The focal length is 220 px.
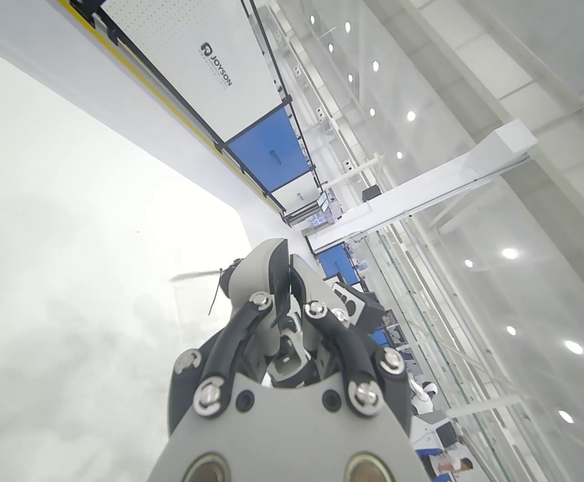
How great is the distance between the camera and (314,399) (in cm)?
6.5

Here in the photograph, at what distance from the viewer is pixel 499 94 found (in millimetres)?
2183

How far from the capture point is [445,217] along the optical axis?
388.7 cm

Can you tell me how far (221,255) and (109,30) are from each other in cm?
205.1

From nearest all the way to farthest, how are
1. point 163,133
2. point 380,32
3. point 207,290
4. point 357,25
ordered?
point 207,290
point 163,133
point 380,32
point 357,25

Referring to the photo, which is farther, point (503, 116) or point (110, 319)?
point (503, 116)

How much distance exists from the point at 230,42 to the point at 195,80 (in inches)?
15.00

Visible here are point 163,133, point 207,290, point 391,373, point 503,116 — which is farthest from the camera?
point 503,116

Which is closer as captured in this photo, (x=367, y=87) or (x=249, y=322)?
(x=249, y=322)

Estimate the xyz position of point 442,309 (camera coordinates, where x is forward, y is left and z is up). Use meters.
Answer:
(4.545, -3.420, -1.240)

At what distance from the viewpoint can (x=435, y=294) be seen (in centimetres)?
457.7

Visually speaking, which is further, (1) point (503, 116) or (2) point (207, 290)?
(1) point (503, 116)

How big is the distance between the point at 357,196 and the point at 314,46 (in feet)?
12.422

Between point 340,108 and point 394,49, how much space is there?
193.2cm

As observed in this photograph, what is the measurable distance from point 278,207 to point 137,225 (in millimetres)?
3079

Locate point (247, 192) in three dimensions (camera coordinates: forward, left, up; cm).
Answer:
(241.5, 46.8, 70.0)

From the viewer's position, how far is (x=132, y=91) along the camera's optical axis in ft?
4.288

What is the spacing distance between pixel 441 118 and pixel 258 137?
2.816 meters

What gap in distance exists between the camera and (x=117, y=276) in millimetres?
292

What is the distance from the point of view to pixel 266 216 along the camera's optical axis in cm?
266.1

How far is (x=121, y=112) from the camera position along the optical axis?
3.772 ft

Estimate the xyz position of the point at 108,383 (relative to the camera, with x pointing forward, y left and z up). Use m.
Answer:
(0.231, 0.206, -0.150)

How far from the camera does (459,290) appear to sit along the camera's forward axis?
13.452 ft
